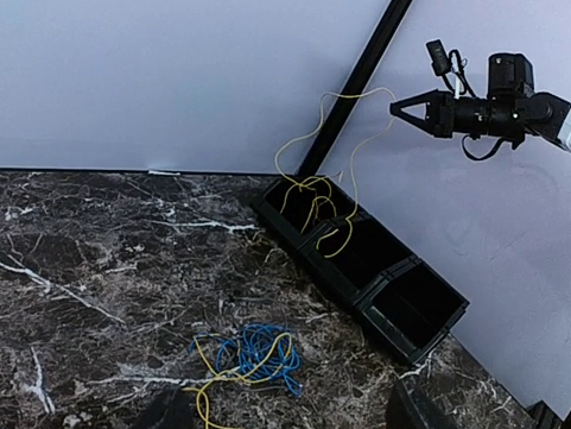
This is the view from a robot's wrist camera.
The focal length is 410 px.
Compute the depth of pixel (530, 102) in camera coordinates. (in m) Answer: 0.478 m.
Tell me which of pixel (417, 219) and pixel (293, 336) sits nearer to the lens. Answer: Pixel (293, 336).
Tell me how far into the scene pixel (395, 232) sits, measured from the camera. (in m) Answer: 0.835 m.
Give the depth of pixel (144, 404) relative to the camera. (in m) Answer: 0.338 m.
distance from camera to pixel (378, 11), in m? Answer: 0.776 m.
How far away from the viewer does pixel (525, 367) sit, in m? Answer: 0.642 m.
